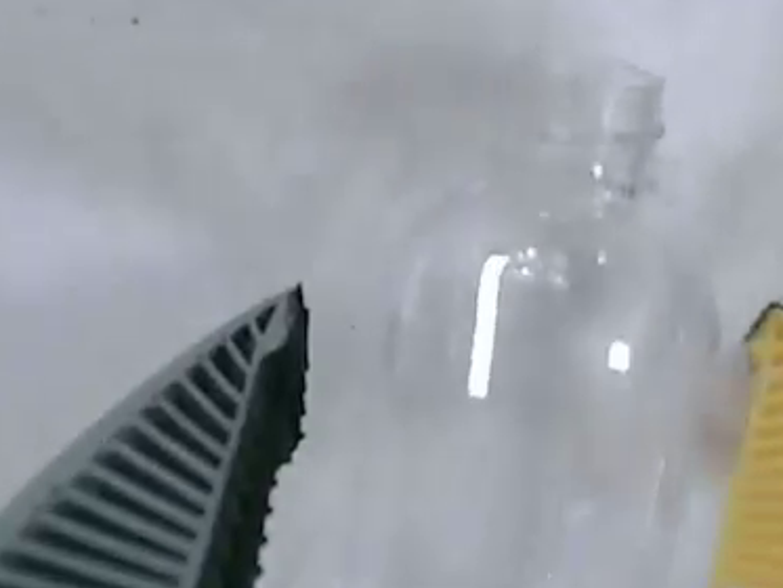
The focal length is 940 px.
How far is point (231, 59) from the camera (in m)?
0.13
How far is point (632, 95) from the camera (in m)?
0.13
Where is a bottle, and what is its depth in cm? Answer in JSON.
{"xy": [532, 410], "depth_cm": 14.3}
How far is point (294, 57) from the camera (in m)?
0.13
